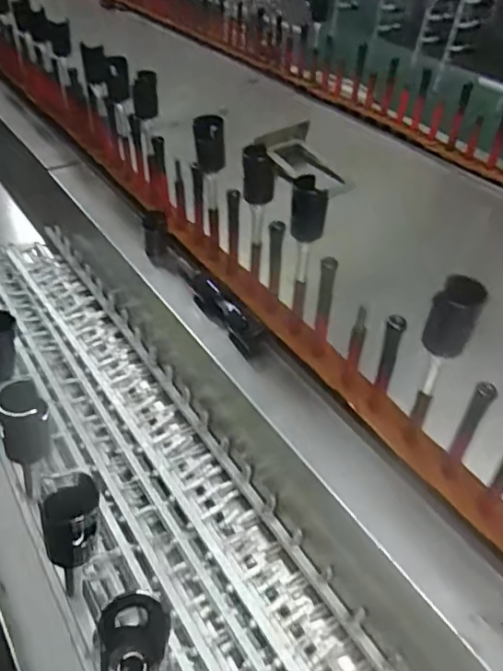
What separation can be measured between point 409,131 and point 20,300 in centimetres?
92.7

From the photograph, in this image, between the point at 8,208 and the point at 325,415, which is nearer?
the point at 325,415

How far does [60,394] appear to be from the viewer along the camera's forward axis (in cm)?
89.6

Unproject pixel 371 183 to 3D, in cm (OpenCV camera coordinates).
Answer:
(28.3, -35.7, 130.0)

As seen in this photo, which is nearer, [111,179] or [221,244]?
[221,244]

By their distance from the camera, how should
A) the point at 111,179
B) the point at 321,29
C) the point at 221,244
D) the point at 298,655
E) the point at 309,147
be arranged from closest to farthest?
the point at 298,655 → the point at 221,244 → the point at 111,179 → the point at 309,147 → the point at 321,29

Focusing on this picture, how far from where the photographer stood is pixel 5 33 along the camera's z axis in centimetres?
125.9

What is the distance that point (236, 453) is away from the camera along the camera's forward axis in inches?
31.62

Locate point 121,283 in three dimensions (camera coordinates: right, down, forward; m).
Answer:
(-0.268, -0.107, 1.125)

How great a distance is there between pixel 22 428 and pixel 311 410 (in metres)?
0.419

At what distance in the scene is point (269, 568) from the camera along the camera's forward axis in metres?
0.705

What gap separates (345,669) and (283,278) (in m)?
0.464

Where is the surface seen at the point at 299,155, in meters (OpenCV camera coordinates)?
(0.110, -0.410, 1.246)

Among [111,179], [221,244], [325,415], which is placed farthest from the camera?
[111,179]

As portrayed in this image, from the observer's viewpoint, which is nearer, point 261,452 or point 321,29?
point 261,452

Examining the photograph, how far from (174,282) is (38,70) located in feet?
2.372

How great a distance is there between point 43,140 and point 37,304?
0.464m

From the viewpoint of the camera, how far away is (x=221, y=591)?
26.94 inches

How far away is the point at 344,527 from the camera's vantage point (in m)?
0.731

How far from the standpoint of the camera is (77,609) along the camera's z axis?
1.567 feet

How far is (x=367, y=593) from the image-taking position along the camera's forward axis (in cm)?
70.1

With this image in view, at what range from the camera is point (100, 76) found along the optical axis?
0.982 meters

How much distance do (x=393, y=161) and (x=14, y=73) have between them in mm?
949
